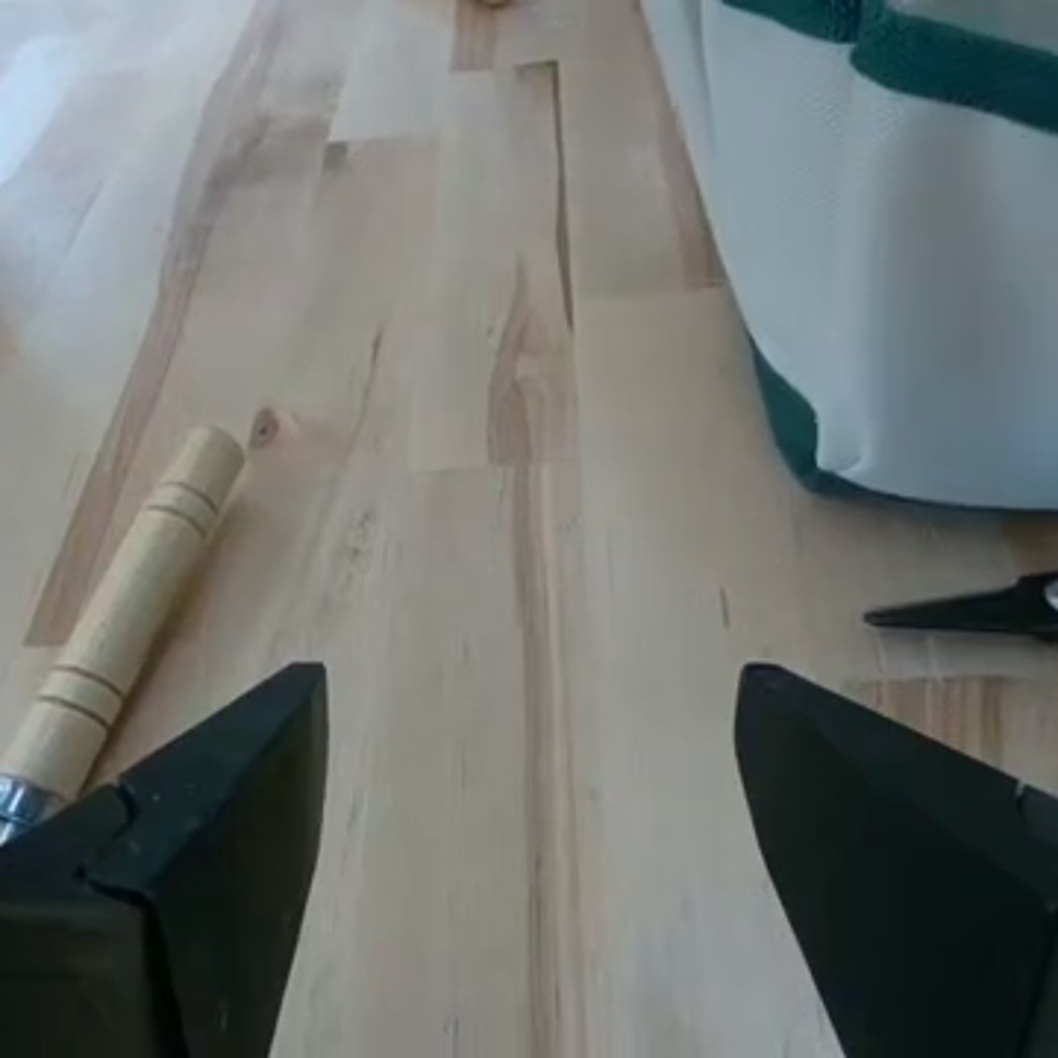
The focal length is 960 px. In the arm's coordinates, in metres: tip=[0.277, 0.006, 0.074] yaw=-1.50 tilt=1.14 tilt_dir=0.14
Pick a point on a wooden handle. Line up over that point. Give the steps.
Wooden handle: at (51, 753)
Spot straight below the gripper: (572, 951)
Error right in the picture ≈ -0.098 m
Error up in the picture ≈ 0.037 m
Picture right, in the arm's axes = (cos(yaw), sin(yaw)) = (cos(-1.50), sin(-1.50)) = (0.071, -0.997)
Picture up, in the arm's axes = (-sin(yaw), cos(yaw)) = (0.997, 0.071)
Move = error right * picture right + error up * picture up = -0.098 * (0.071, -0.997) + 0.037 * (0.997, 0.071) = (0.030, 0.100) m
New position = tip + move = (0.277, 0.006) + (0.030, 0.100) = (0.307, 0.106) m
Distance to move = sqrt(0.030^2 + 0.100^2) = 0.104 m
Lined up before the move (within 0.02 m)? 0.104 >= 0.02, so no
